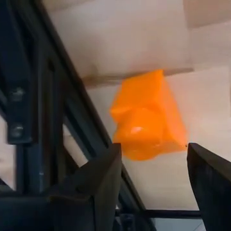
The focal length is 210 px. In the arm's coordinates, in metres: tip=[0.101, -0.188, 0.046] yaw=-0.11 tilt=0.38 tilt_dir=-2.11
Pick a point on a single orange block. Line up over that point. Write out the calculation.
Single orange block: at (145, 124)
Where the gripper would land: (157, 144)
Gap right in the image ≈ -0.007 m
Gap up in the image ≈ 0.010 m
Image right, in the arm's axes = (cos(yaw), sin(yaw)) = (cos(-0.11), sin(-0.11)) = (0.994, -0.110)
Image up, in the arm's axes = (-sin(yaw), cos(yaw)) = (0.110, 0.994)
Move = gap right × image right + gap up × image up = -0.007 × (0.994, -0.110) + 0.010 × (0.110, 0.994) = (-0.006, 0.011) m
Goal = tip + move = (0.101, -0.188) + (-0.006, 0.011) = (0.095, -0.177) m
Length of the move = √((-0.006)² + 0.011²) = 0.013 m
Already lined up (within 0.02 m)? 0.013 < 0.02, so yes
